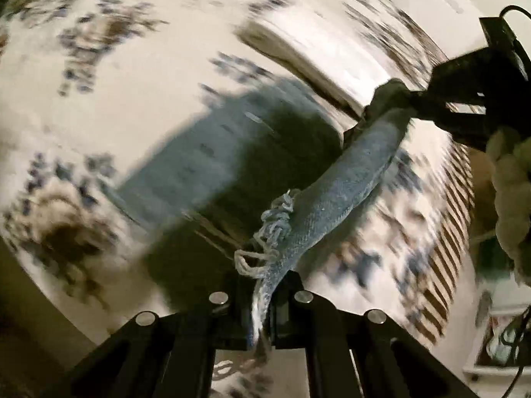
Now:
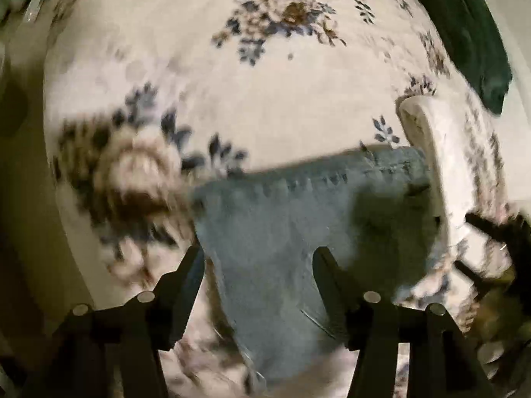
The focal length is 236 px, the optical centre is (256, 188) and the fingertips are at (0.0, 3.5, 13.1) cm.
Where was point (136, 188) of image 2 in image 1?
[58, 225]
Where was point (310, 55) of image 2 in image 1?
[134, 53]
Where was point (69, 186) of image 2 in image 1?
[23, 251]
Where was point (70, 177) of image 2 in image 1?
[21, 245]
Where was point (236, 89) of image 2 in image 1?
[87, 116]
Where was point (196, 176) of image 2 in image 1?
[88, 193]
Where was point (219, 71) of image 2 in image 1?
[73, 112]
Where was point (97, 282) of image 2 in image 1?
[69, 308]
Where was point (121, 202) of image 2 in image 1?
[54, 241]
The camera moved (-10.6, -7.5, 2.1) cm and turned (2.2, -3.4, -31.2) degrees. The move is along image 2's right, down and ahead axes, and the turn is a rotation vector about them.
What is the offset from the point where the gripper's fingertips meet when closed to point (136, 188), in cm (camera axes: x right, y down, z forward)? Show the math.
Same point in image 1: (58, 225)
Lens distortion: too large to triangulate
Estimated depth ≈ 20.5 cm
Right of the camera ≈ -11.5 cm
Down from the camera ≈ 0.0 cm
From the fingertips = (right, down, depth) - fingertips = (-11.5, 0.0, 20.5) - (0.0, 3.5, 13.1) = (-11.5, -3.5, 7.4) cm
Between the fingers? no
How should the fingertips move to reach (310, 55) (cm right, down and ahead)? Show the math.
Same point in image 1: (134, 53)
Lens distortion: too large to triangulate
Estimated depth ≈ 26.6 cm
Right of the camera ≈ 7.1 cm
Down from the camera ≈ -17.3 cm
From the fingertips = (right, down, depth) - fingertips = (7.1, -17.3, 26.6) - (0.0, 3.5, 13.1) = (7.1, -20.8, 13.5) cm
Between the fingers? no
